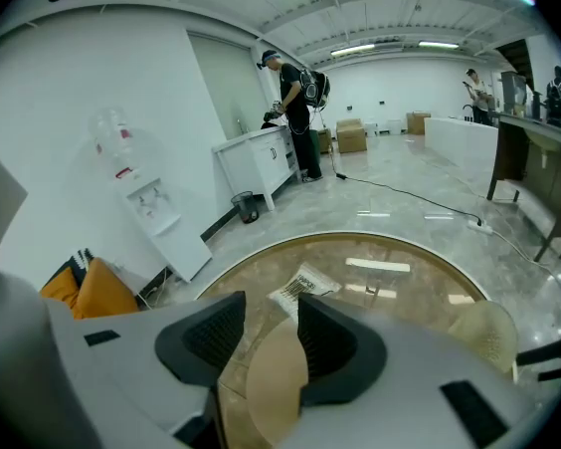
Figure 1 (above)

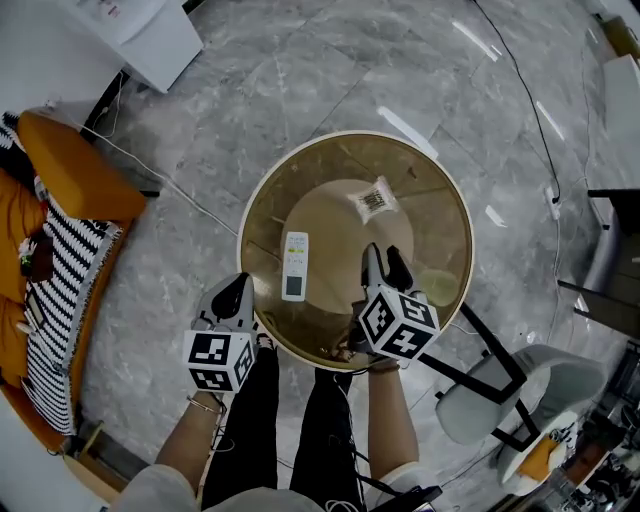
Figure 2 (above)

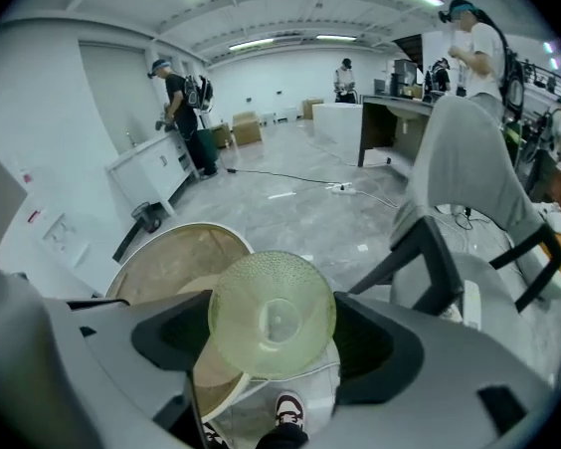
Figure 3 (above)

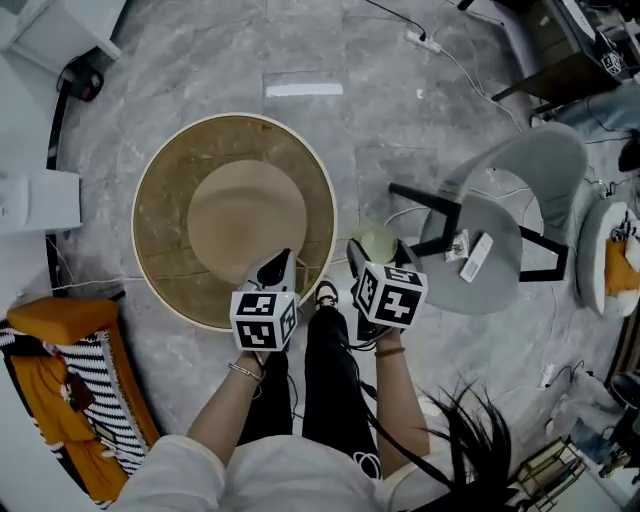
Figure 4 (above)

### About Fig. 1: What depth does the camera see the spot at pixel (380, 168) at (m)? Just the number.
1.79

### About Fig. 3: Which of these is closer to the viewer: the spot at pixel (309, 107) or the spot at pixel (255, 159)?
spot at pixel (255, 159)

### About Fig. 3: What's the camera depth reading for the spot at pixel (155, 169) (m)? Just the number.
1.23

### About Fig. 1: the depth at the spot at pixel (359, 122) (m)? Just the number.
2.68

